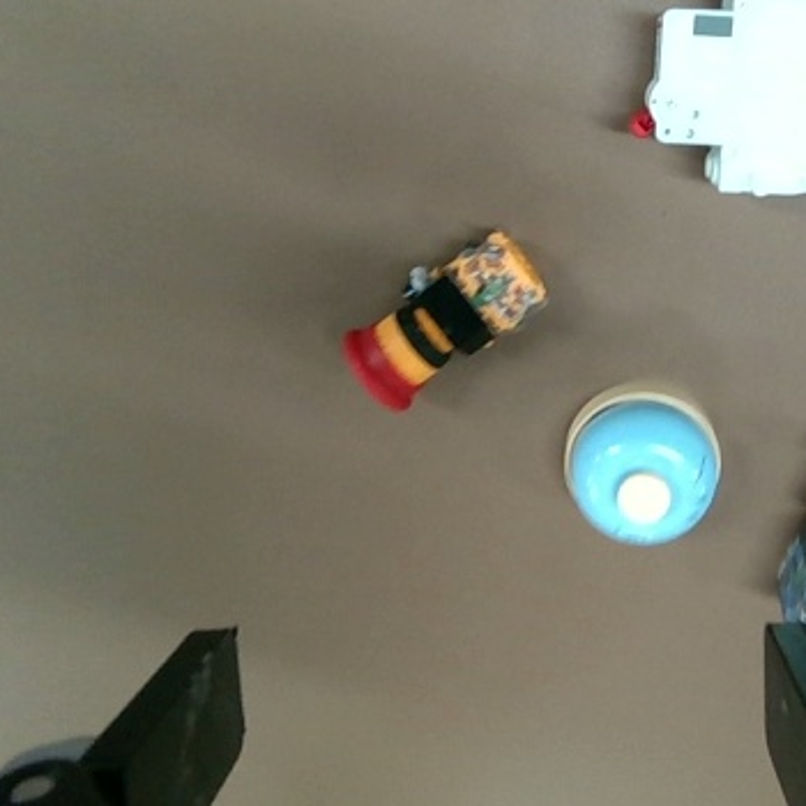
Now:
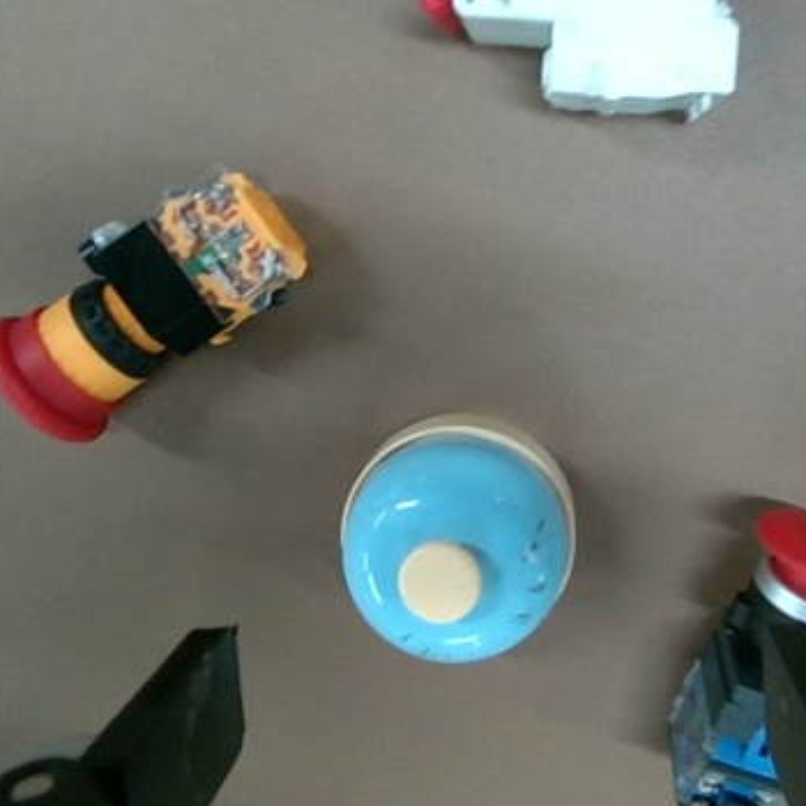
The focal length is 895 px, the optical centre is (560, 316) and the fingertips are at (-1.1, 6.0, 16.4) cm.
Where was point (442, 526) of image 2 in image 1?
[641, 463]
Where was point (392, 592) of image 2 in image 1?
[609, 504]
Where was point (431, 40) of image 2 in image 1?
[629, 136]
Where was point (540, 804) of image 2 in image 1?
[691, 629]
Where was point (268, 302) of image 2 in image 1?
[525, 323]
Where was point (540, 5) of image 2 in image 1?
[713, 134]
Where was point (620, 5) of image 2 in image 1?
[768, 135]
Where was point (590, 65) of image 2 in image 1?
[747, 175]
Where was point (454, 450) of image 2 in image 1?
[644, 412]
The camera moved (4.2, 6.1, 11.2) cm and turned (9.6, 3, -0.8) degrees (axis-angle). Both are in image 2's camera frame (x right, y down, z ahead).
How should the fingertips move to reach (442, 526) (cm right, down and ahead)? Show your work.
In image 1: (641, 463)
Lens distortion: small
Corrected for the turn = (641, 463) rotated by (-9.6, -3, 0.8) degrees = (593, 623)
Disparity in x = 593 - 442 = 151 px
Pixels from centre = 593 - 560 = 33 px
Depth = (focal length * move right - pixels from centre * move ahead) / disparity = (895 * 4.2 - 33 * 11.2) / 151 = (3759 - 369.6) / 151 = 3389.4 / 151 = 22.4 cm
Right of the camera = (x - centre x) * depth / focal length = (442 - 560) * 22.4 / 895 = -3.0 cm
Down from the camera = (y - centre y) * depth / focal length = (526 - 316) * 22.4 / 895 = 5.3 cm
From the fingertips = (right, down, depth) - fingertips = (-3.0, 5.3, 22.4) - (-1.1, 6.0, 16.4) = (-1.9, -0.7, 6.0) cm
Between the fingers? no
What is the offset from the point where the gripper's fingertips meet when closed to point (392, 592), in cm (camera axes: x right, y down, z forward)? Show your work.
In image 1: (609, 504)
Lens distortion: small
Corrected for the turn = (609, 504) rotated by (-9.6, -3, 0.8) degrees = (559, 668)
Disparity in x = 559 - 392 = 167 px
Pixels from centre = 559 - 560 = -1 px
Depth = (focal length * move right - pixels from centre * move ahead) / disparity = (895 * 4.2 - (-1) * 11.2) / 167 = (3759 - (-11.2)) / 167 = 3770.2 / 167 = 22.6 cm
Right of the camera = (x - centre x) * depth / focal length = (392 - 560) * 22.6 / 895 = -4.2 cm
Down from the camera = (y - centre y) * depth / focal length = (592 - 316) * 22.6 / 895 = 7.0 cm
From the fingertips = (right, down, depth) - fingertips = (-4.2, 7.0, 22.6) - (-1.1, 6.0, 16.4) = (-3.1, 1.0, 6.2) cm
Between the fingers? no
